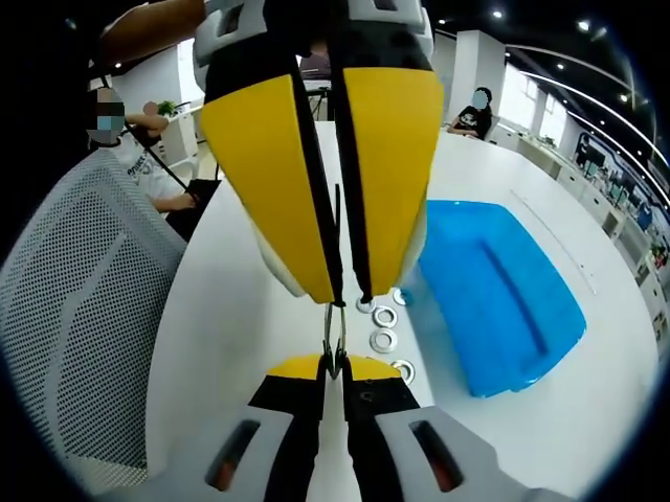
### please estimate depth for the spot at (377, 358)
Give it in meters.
0.139m

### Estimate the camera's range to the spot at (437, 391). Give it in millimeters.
119mm

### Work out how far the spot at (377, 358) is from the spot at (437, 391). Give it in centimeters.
5.0cm

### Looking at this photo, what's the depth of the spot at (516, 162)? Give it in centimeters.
57.0cm

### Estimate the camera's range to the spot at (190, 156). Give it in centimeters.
251.6cm

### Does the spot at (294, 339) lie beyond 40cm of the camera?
nope

